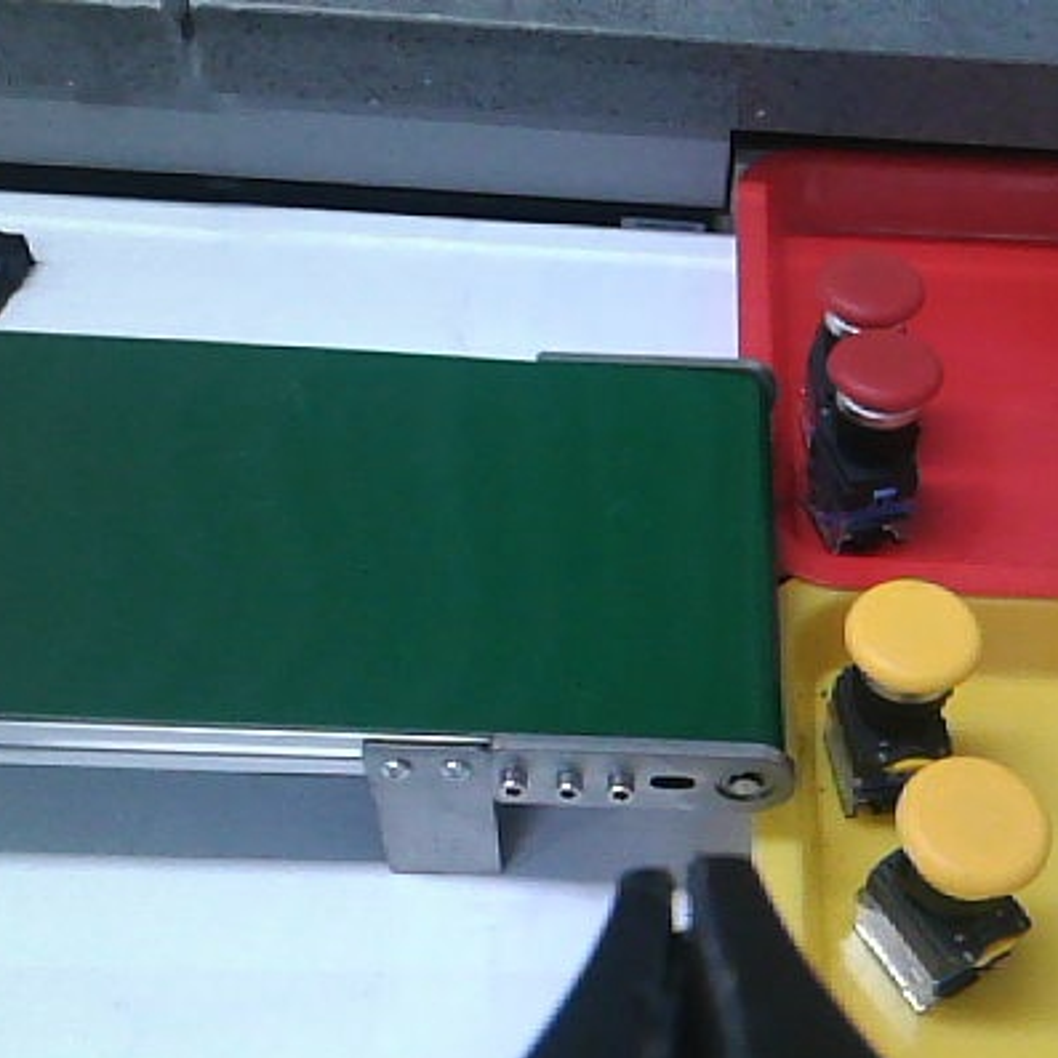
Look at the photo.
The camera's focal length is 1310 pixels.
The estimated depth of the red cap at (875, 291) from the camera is 0.447 m.
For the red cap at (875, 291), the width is 0.035 m.
